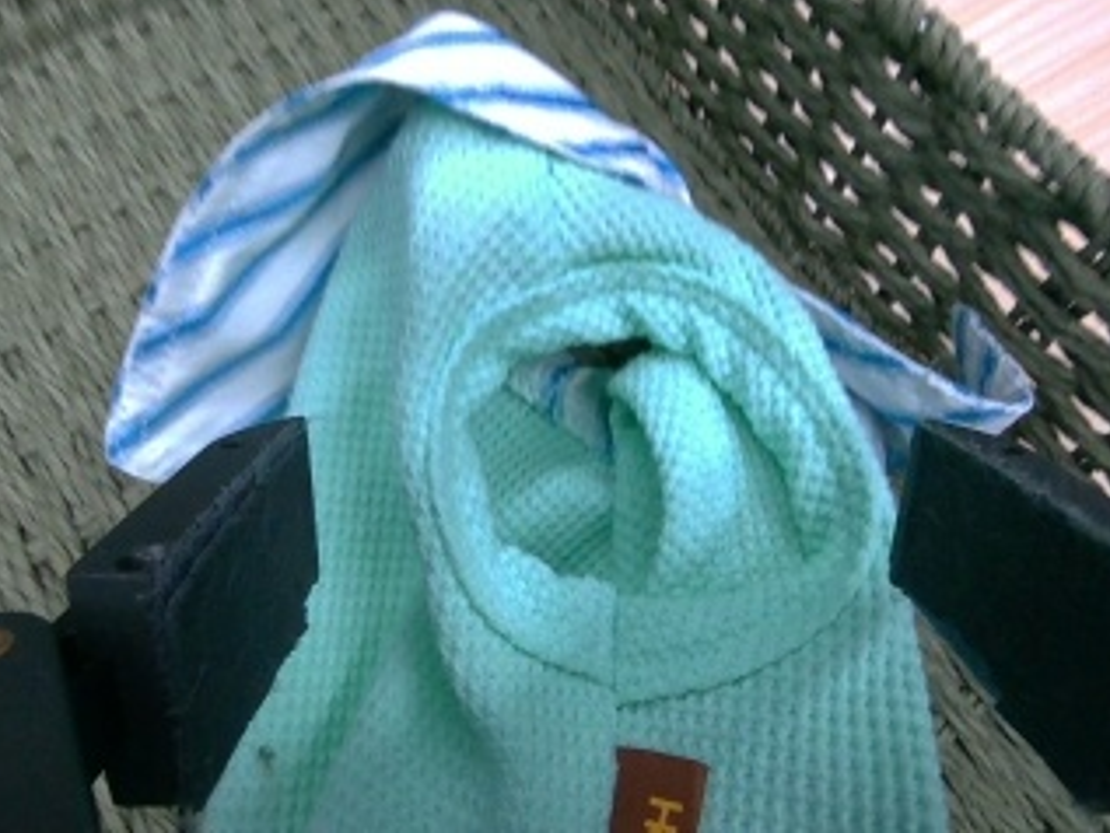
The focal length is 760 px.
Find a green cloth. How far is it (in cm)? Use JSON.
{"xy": [583, 600], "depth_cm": 13.2}
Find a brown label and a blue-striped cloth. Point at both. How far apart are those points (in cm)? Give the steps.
Brown label: pixel (660, 778), depth ≈ 12.0 cm
Blue-striped cloth: pixel (208, 379), depth ≈ 15.9 cm
Gap in the image plane ≈ 11.0 cm
Depth gap = 15.9 - 12.0 = 3.9 cm
Straight-line distance = sqrt(gap in the image plane^2 + depth gap^2) = sqrt(11.0^2 + 3.9^2) = 11.7 cm
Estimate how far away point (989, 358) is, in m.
0.150
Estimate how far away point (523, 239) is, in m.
0.126
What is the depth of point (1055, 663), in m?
0.072
